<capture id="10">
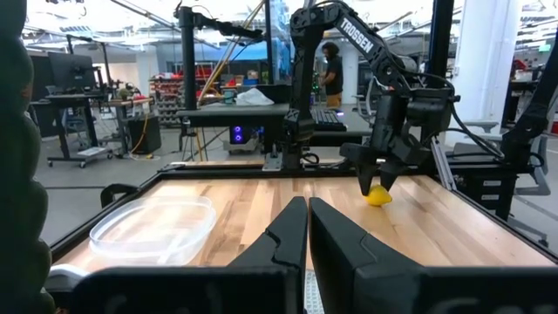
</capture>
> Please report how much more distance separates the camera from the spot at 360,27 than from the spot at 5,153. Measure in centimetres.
43.5 centimeters
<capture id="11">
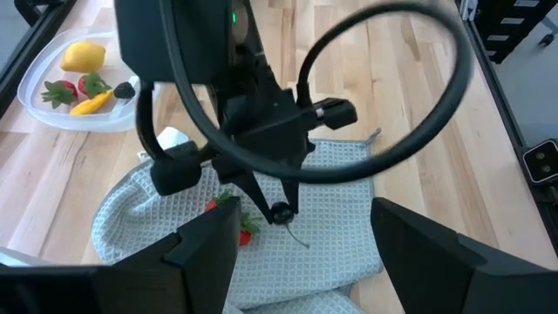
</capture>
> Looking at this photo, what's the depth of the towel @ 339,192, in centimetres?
34.8 centimeters
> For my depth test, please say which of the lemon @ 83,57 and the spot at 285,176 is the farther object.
the lemon @ 83,57
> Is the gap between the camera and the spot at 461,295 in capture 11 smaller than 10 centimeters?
yep
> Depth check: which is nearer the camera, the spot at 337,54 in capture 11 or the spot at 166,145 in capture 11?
the spot at 166,145 in capture 11
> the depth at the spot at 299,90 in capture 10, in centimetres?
70.7 centimeters
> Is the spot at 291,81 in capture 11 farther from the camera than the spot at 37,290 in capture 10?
yep
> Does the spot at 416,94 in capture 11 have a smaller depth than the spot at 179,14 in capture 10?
yep
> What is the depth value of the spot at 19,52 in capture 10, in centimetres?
12.7 centimeters
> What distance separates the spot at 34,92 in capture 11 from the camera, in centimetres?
38.0 centimeters
